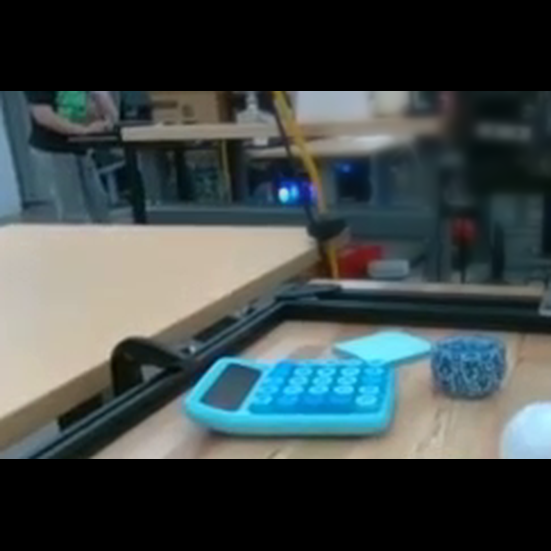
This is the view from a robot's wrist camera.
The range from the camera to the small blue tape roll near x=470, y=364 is 57.5 centimetres.
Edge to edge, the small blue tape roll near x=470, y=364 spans 5.7 centimetres.
